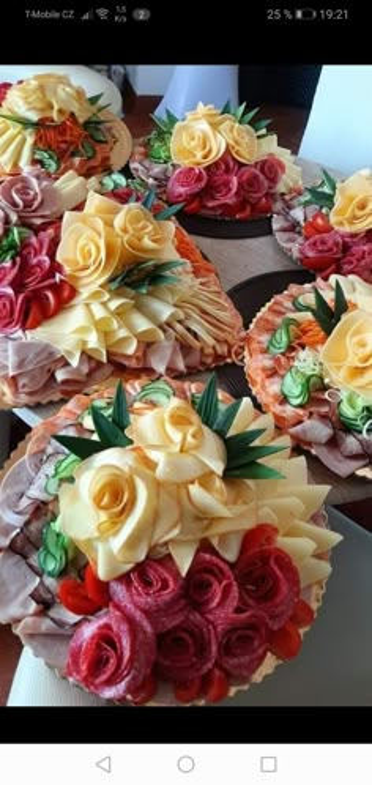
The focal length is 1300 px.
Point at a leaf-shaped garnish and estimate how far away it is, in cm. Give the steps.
Location: (327, 311)
Edge pixels: (323, 331), (338, 281)
Span in the image = √((338 - 323)² + (331 - 281)²) = 52 px
Real span ≈ 6.1 cm
Distance from the camera = focal length × real span / span in the image = 1300 × 6.1 / 52 = 152.5 cm
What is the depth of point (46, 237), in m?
1.554
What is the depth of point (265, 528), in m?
1.249
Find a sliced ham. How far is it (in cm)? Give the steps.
Location: (46, 640)
Edge pixels: (24, 620), (66, 659)
Span in the image = √((66 - 24)² + (659 - 620)²) = 57 px
Real span ≈ 5.5 cm
Distance from the camera = focal length × real span / span in the image = 1300 × 5.5 / 57 = 125.4 cm
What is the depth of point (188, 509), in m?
1.220
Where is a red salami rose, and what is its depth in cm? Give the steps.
Location: (112, 653)
Edge pixels: (82, 684), (145, 617)
Span in the image = √((145 - 82)² + (684 - 617)²) = 92 px
Real span ≈ 8.4 cm
Distance from the camera = focal length × real span / span in the image = 1300 × 8.4 / 92 = 118.7 cm
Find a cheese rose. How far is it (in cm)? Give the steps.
Location: (117, 509)
Edge pixels: (114, 448), (122, 574)
Span in the image = √((122 - 114)² + (574 - 448)²) = 126 px
Real span ≈ 11.6 cm
Distance from the camera = focal length × real span / span in the image = 1300 × 11.6 / 126 = 119.7 cm
